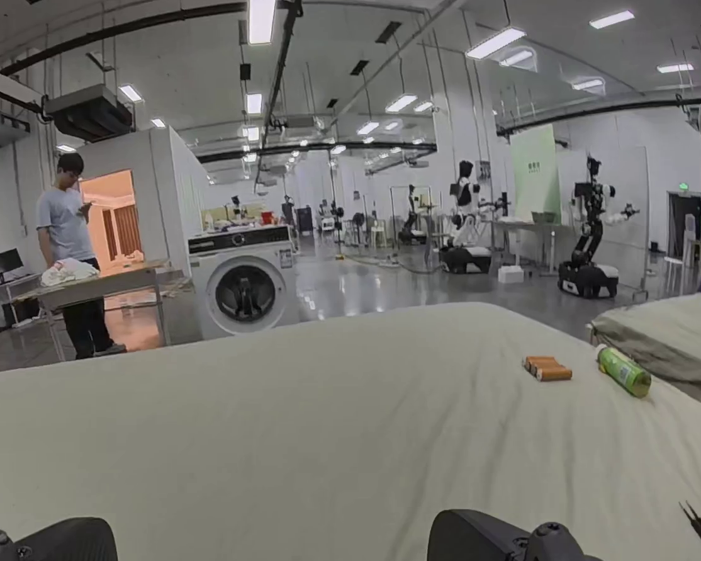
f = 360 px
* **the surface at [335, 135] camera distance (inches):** 328.5
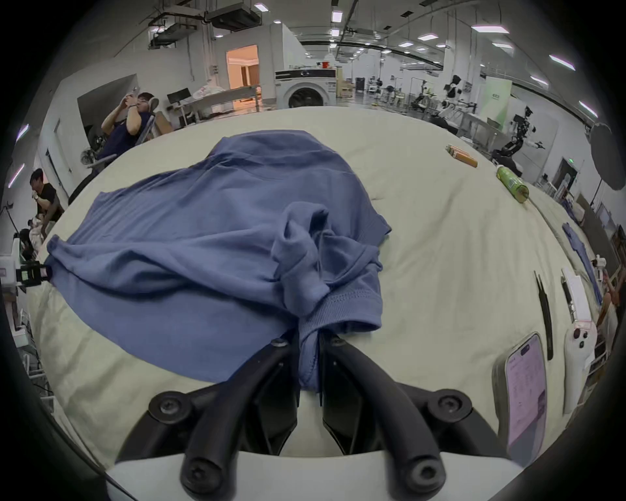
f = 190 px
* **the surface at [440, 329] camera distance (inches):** 4.3
